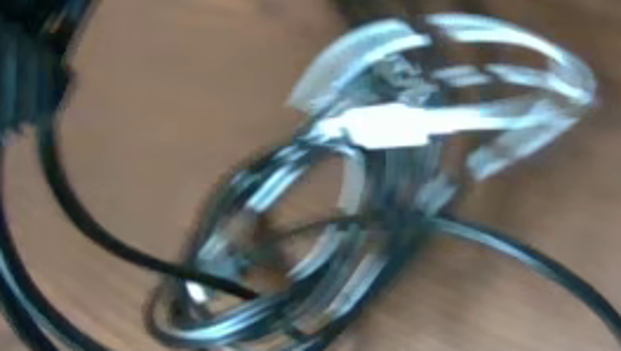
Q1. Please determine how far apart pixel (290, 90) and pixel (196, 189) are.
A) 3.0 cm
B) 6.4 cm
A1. B

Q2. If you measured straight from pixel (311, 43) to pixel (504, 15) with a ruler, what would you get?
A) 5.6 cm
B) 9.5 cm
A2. B

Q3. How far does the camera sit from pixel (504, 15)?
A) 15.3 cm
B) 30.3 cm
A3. B

